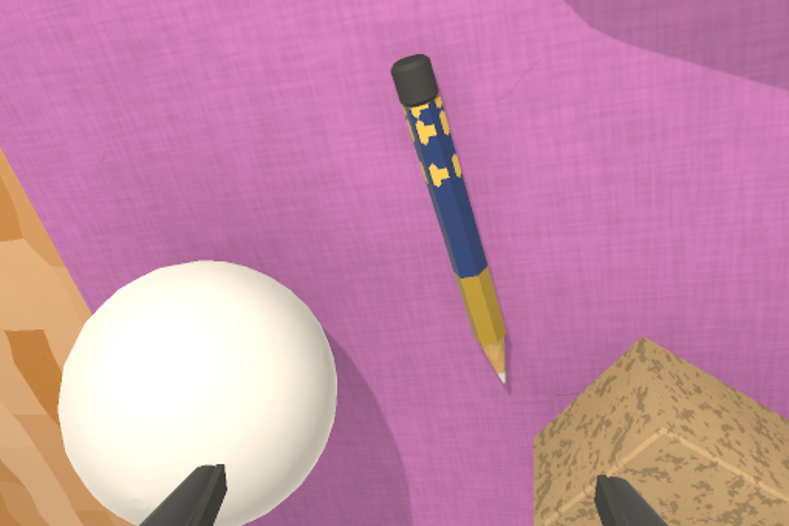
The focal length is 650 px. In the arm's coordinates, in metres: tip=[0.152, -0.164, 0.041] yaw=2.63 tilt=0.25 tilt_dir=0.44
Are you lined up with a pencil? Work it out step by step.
Pencil: at (450, 201)
Where the gripper would land: (452, 261)
Gap right in the picture ≈ 0.000 m
Gap up in the picture ≈ 0.022 m
Picture right, in the arm's axes = (cos(yaw), sin(yaw)) = (cos(2.63), sin(2.63)) = (-0.872, 0.490)
Picture up, in the arm's axes = (-sin(yaw), cos(yaw)) = (-0.490, -0.872)
Move = gap right · picture right + gap up · picture up = 0.000 · (-0.872, 0.490) + 0.022 · (-0.490, -0.872) = (-0.011, -0.019) m
Target = tip + move = (0.152, -0.164) + (-0.011, -0.019) = (0.141, -0.183) m
Distance to move = √((-0.011)² + (-0.019)²) = 0.022 m
Lined up (within 0.02 m)? 0.022 ≥ 0.02, so no
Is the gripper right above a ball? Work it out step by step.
Ball: at (198, 390)
Where the gripper would land: (452, 261)
Gap right in the picture ≈ -0.046 m
Gap up in the picture ≈ -0.002 m
Picture right, in the arm's axes = (cos(yaw), sin(yaw)) = (cos(2.63), sin(2.63)) = (-0.872, 0.490)
Picture up, in the arm's axes = (-sin(yaw), cos(yaw)) = (-0.490, -0.872)
Move = gap right · picture right + gap up · picture up = -0.046 · (-0.872, 0.490) + (-0.002) · (-0.490, -0.872) = (0.041, -0.021) m
Target = tip + move = (0.152, -0.164) + (0.041, -0.021) = (0.193, -0.185) m
Distance to move = √(0.041² + (-0.021)²) = 0.046 m
Lined up (within 0.02 m)? 0.046 ≥ 0.02, so no
